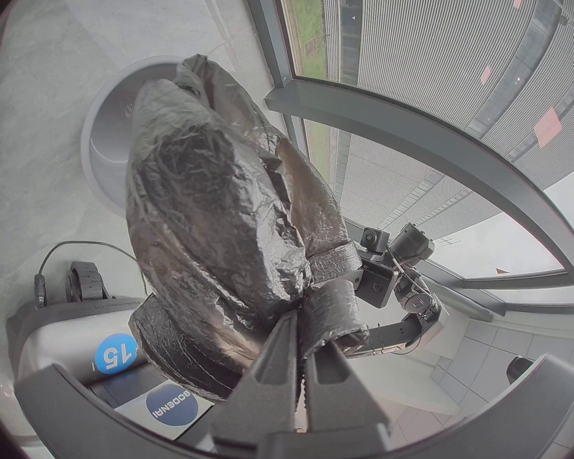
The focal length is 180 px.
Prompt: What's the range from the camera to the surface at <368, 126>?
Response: About 46.5 centimetres.

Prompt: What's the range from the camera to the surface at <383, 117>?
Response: About 45.2 centimetres.

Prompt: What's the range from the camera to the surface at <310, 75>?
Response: About 53.7 centimetres.

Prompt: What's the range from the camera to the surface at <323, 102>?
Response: About 50.6 centimetres.

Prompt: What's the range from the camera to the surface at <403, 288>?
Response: About 27.5 centimetres.

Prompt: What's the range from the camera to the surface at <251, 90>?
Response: About 50.3 centimetres.

